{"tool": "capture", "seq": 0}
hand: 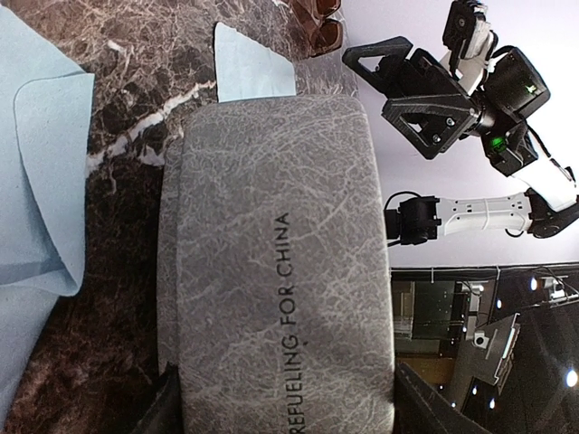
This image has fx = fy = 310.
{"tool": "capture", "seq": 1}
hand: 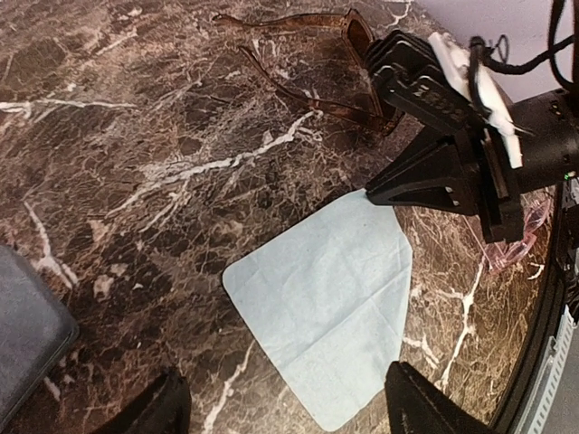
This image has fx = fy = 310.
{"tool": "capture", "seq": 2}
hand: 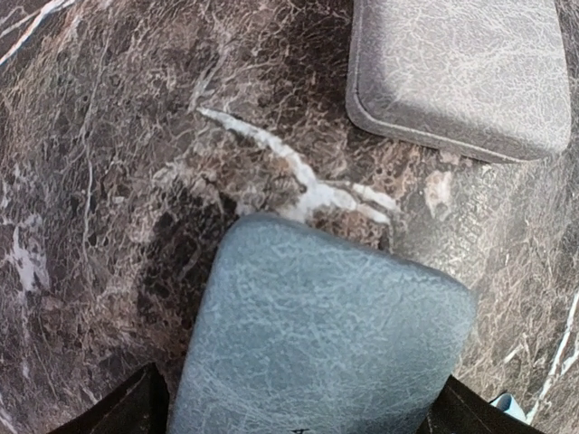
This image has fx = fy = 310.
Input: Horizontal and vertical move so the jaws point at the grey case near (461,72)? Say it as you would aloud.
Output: four centimetres to the right; nine centimetres up
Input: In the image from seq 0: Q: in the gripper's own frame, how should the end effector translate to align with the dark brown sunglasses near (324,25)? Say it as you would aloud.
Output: five centimetres to the right; eighteen centimetres up
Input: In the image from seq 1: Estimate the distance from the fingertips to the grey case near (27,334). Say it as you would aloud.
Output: thirteen centimetres
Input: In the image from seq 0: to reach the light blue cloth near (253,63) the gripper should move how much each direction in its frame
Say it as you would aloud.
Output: three centimetres to the left; eleven centimetres up; nineteen centimetres forward
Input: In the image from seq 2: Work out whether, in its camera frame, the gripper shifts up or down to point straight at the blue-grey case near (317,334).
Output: up
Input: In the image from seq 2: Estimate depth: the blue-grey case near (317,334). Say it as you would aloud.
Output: six centimetres
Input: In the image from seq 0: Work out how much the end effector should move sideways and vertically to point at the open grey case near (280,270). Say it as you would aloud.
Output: zero centimetres to the left; four centimetres up
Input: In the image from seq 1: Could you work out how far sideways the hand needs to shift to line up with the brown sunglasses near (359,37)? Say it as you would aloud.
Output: eight centimetres to the right
